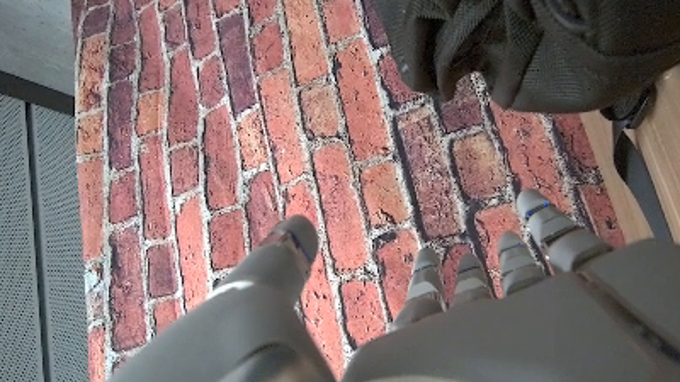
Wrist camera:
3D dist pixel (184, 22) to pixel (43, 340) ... 1018 millimetres
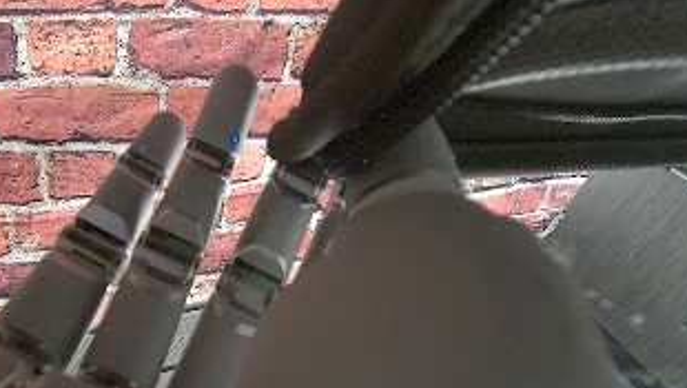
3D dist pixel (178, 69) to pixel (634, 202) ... 1803 millimetres
